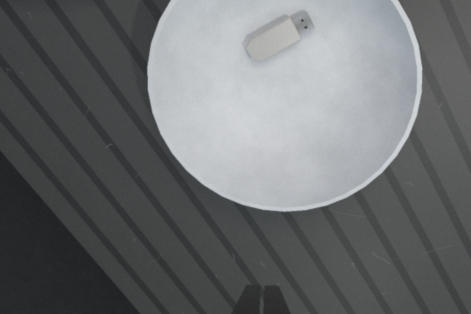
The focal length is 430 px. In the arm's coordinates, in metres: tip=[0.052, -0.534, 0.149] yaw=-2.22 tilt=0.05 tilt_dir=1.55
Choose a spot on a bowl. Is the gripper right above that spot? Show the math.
Bowl: at (293, 98)
Where the gripper would land: (284, 80)
Offset right in the picture: about 0.007 m
Offset up in the picture: about -0.013 m
Picture right, in the arm's axes = (cos(yaw), sin(yaw)) = (cos(-2.22), sin(-2.22)) = (-0.605, -0.797)
Picture up, in the arm's axes = (-sin(yaw), cos(yaw)) = (0.797, -0.605)
Move = offset right * picture right + offset up * picture up = 0.007 * (-0.605, -0.797) + (-0.013) * (0.797, -0.605) = (-0.015, 0.002) m
Target = tip + move = (0.052, -0.534) + (-0.015, 0.002) = (0.037, -0.532) m
Length of the move = sqrt((-0.015)^2 + 0.002^2) = 0.015 m
Lined up (within 0.02 m)? 0.015 < 0.02, so yes
